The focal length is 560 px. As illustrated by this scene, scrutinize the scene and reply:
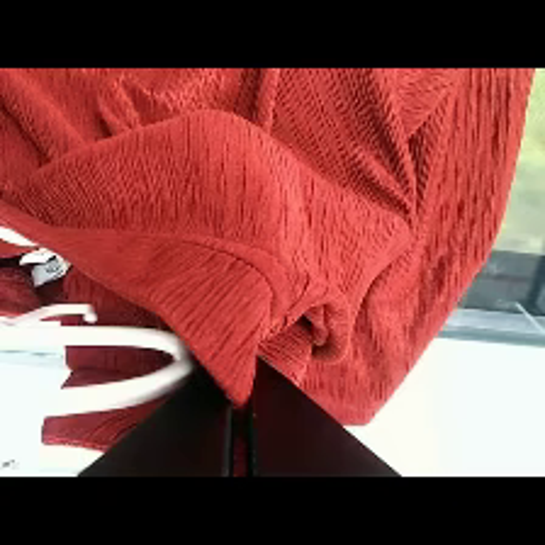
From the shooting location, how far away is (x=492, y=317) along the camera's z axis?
1.287 feet

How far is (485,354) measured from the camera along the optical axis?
1.278 feet

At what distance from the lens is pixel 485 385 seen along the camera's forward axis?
1.277ft

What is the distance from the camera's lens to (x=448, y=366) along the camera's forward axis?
1.278 ft

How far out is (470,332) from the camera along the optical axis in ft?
1.279

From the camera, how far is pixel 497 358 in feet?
1.277
